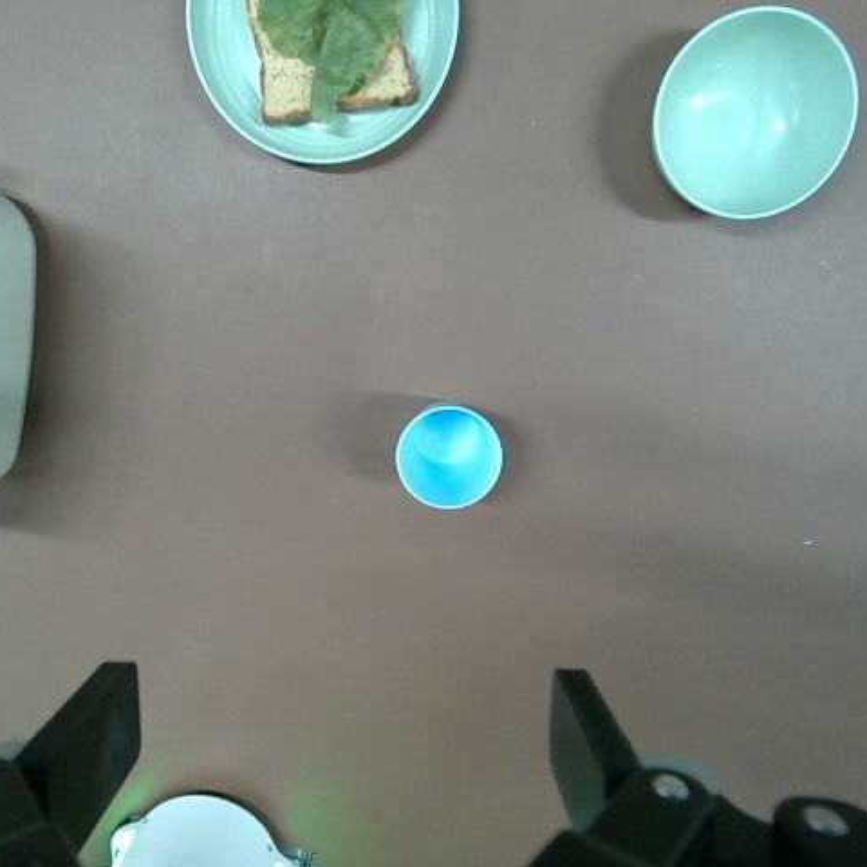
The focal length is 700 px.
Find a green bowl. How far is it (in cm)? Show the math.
Position in the image: (755, 112)
Endpoints: (654, 112), (857, 112)
Apparent size = 857 − 654 = 203 px
True size ≈ 13.4 cm
Distance = focal length × true size / apparent size = 700 × 13.4 / 203 = 46.2 cm
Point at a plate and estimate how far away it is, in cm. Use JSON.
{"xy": [223, 46], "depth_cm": 52.2}
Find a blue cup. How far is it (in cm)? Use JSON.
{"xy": [447, 450], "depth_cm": 58.8}
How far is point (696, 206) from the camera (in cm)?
54.0
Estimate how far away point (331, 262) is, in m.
0.566
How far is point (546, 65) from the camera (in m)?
0.523
